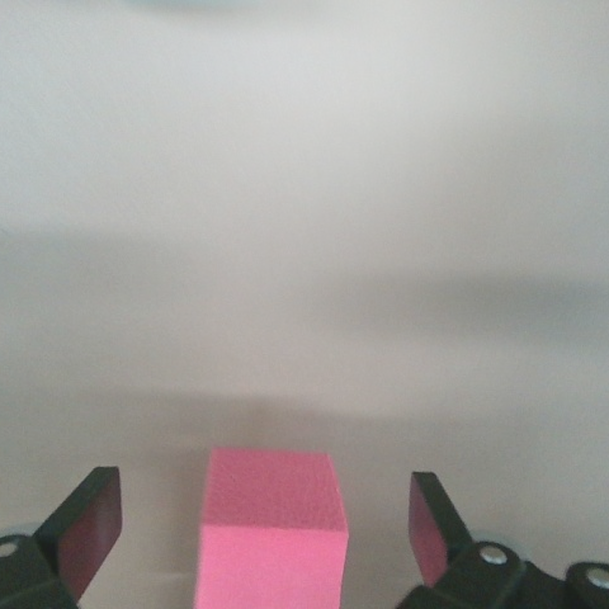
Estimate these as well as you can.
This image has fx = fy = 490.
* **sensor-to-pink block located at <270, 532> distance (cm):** 17.4
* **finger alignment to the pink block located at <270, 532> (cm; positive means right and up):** (+0.1, -1.7)
